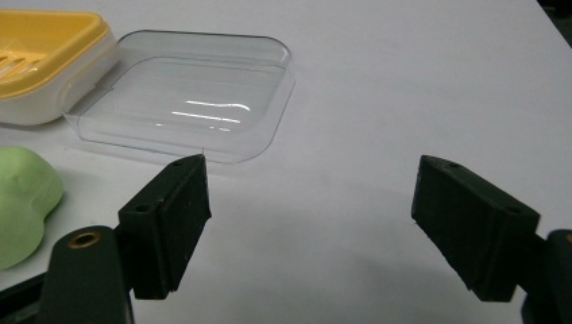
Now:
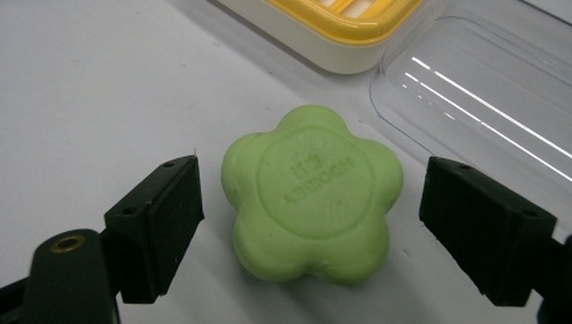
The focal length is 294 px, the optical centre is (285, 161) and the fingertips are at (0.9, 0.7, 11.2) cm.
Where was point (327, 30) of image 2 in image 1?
out of view
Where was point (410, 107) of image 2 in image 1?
[114, 125]
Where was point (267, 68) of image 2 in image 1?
out of view
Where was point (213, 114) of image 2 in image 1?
out of view
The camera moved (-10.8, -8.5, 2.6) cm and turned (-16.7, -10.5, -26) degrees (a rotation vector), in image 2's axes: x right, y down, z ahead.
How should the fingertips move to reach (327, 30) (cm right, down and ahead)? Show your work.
Match in image 1: out of view, so can't triangulate
Depth by eye ≈ 12.9 cm
Right of the camera = (x − centre x) × depth / focal length = (327 − 285) × 12.9 / 294 = 1.8 cm
Down from the camera = (y − centre y) × depth / focal length = (30 − 161) × 12.9 / 294 = -5.7 cm
Offset = (right, down, depth) − fingertips = (1.8, -5.7, 12.9) − (0.9, 0.7, 11.2) = (0.9, -6.4, 1.7) cm
Would the fingertips close on that exact spot? no
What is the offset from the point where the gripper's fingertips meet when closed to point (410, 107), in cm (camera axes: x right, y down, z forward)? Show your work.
Match in image 1: (114, 125)
Lens distortion: small
Without the rotation = (114, 125) rotated by (16.7, 10.5, 26) degrees = (216, -23)
Disparity in x = 216 − 410 = -194 px
Pixels from centre = 216 − 285 = -69 px
Depth = (focal length × move right − pixels from centre × move ahead) / disparity = (294 × (-10.8) − (-69) × 2.6) / (-194) = (-3175.2 − (-179.4)) / (-194) = -2995.8 / (-194) = 15.4 cm
Right of the camera = (x − centre x) × depth / focal length = (410 − 285) × 15.4 / 294 = 6.5 cm
Down from the camera = (y − centre y) × depth / focal length = (107 − 161) × 15.4 / 294 = -2.8 cm
Offset = (right, down, depth) − fingertips = (6.5, -2.8, 15.4) − (0.9, 0.7, 11.2) = (5.6, -3.5, 4.2) cm
Would the fingertips close on that exact spot? no
